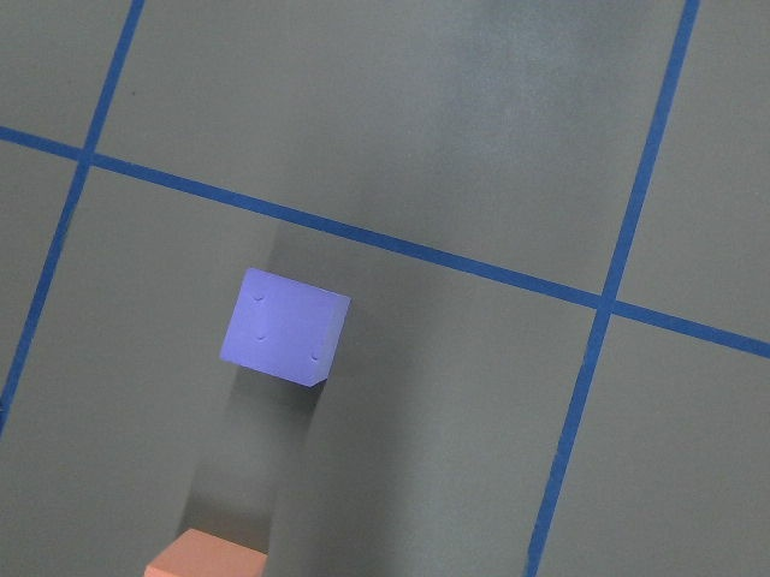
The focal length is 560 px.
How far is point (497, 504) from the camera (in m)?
0.39
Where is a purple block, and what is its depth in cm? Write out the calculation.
Pixel: (284, 326)
Opposite edges: (270, 374), (299, 282)
Apparent size = sqrt((299 - 270)^2 + (374 - 282)^2) = 96 px
True size ≈ 6.0 cm
Distance from the camera = focal length * true size / apparent size = 560 * 6.0 / 96 = 35.0 cm
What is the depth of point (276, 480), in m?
0.40
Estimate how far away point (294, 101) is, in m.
0.42
